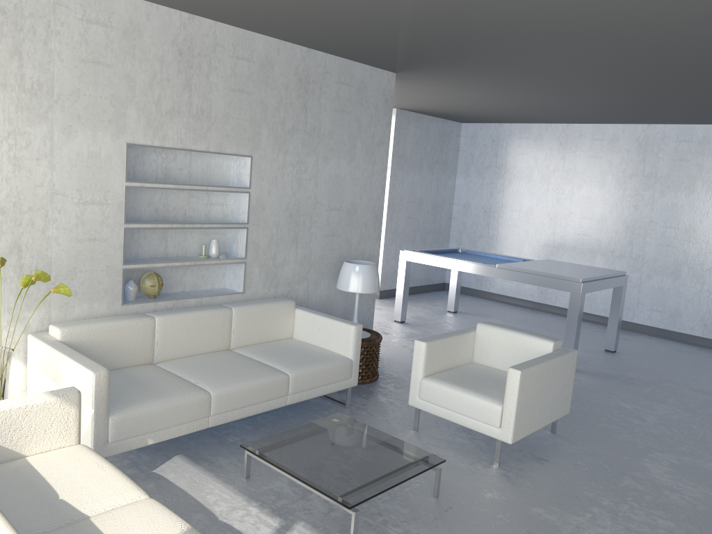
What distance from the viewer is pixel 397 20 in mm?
3562

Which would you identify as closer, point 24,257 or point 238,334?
point 24,257

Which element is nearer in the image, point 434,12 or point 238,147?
point 434,12

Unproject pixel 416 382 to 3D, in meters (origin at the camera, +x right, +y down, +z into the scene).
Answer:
(0.39, 0.74, 3.94)

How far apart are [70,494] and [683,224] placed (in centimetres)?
700

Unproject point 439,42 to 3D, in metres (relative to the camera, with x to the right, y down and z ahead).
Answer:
(0.55, -1.46, 4.01)

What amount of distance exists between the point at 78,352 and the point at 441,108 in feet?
17.7

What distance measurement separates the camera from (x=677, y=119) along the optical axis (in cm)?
669

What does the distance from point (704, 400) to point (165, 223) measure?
4.49 meters

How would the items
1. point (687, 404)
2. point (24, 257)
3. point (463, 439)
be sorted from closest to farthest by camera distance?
point (24, 257)
point (463, 439)
point (687, 404)

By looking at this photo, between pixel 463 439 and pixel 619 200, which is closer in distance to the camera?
pixel 463 439

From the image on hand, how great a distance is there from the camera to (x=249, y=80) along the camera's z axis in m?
4.22

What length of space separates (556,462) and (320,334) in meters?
1.76

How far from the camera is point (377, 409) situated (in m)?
4.31

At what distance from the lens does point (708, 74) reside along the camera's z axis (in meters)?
4.29

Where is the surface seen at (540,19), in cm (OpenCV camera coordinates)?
(99, -132, 330)

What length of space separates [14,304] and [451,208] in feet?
22.3

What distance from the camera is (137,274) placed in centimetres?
407

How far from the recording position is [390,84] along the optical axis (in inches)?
208

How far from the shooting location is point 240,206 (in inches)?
175

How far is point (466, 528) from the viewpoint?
290 centimetres

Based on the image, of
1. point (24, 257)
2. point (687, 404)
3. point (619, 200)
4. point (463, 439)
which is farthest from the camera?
point (619, 200)

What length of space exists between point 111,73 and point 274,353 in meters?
1.98
